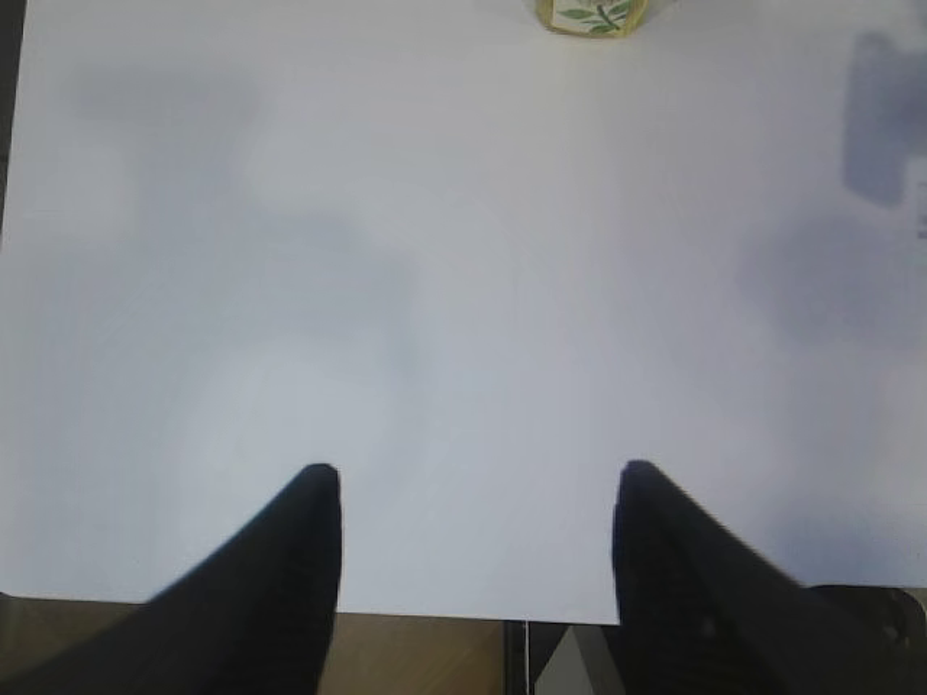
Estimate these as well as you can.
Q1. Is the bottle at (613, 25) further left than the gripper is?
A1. no

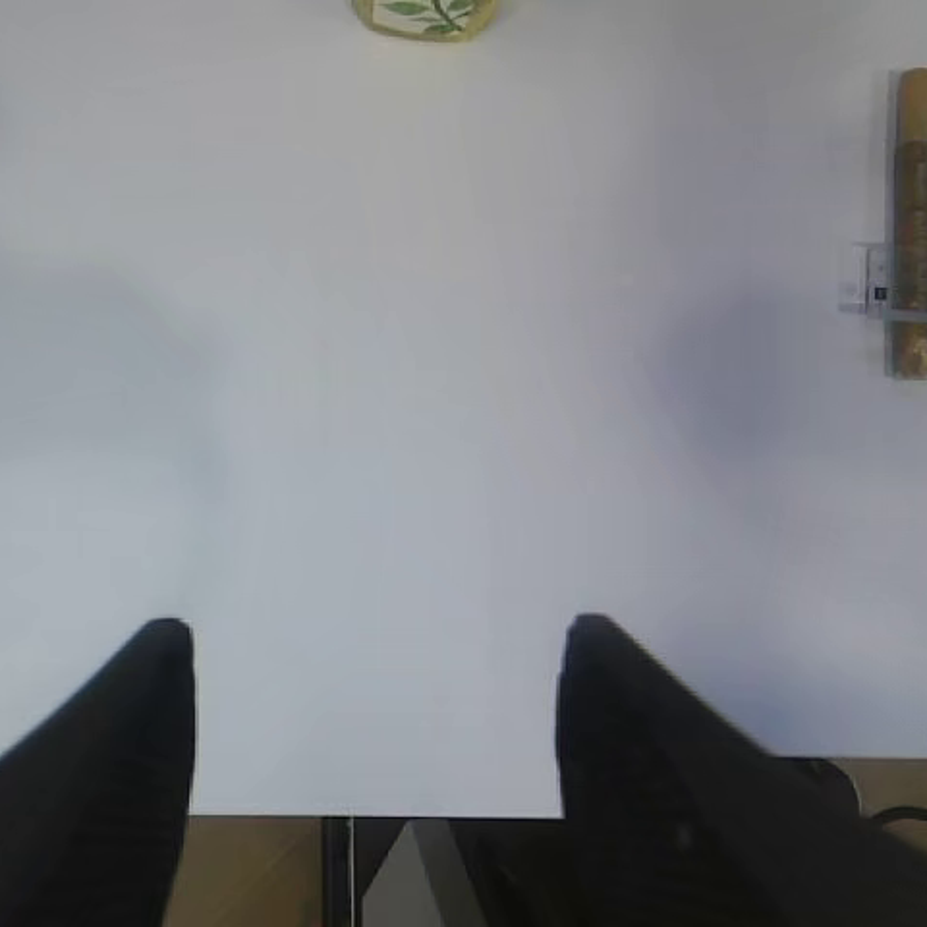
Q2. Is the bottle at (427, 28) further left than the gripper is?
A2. no

